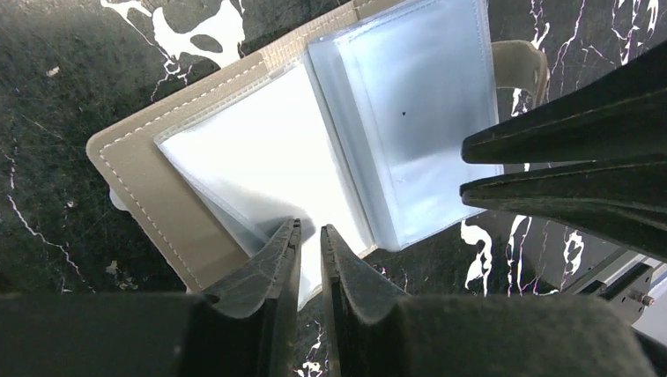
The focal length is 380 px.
**Question:** What's the 3D distance the point at 179,114 to the point at 124,64?
**Answer:** 2.0 cm

**Question:** What's the z-distance of the point at 655,370 from the camera?
**Answer:** 30.1 cm

**Question:** Verify: the point at 656,262 has smaller depth from the camera than the point at 318,35.
**Answer:** No

